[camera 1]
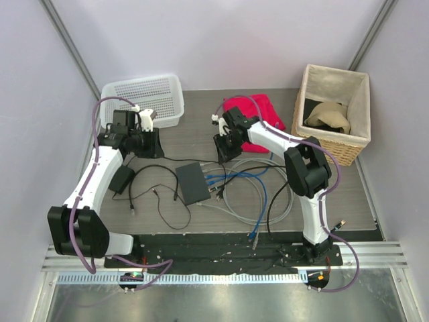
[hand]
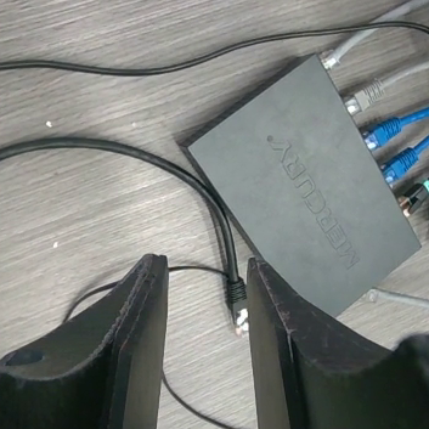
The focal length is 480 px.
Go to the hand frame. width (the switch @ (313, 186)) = 100mm
